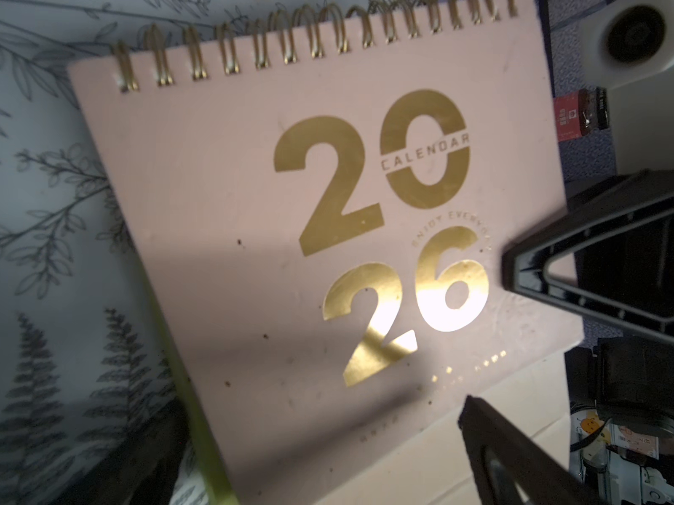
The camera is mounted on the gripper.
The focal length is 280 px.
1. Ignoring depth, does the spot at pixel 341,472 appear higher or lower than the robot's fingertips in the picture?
The spot at pixel 341,472 is lower in the picture.
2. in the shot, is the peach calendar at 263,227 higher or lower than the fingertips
The peach calendar at 263,227 is higher in the shot.
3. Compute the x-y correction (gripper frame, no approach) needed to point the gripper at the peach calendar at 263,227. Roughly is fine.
Move the gripper 2 cm to the left and 6 cm up.
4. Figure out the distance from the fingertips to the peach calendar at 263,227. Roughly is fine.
Around 6 cm to the peach calendar at 263,227.
